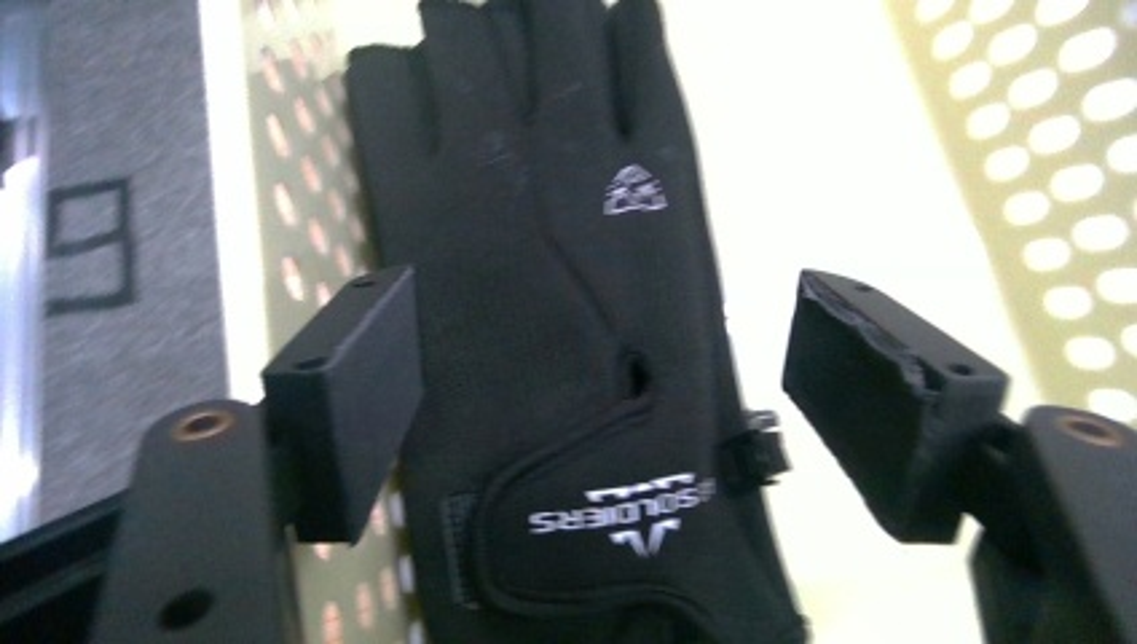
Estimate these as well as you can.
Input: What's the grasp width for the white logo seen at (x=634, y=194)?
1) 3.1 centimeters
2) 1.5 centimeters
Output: 2
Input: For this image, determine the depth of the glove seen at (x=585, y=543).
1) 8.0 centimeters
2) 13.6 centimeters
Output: 2
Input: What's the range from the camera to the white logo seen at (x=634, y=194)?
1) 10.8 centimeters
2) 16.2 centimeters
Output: 2
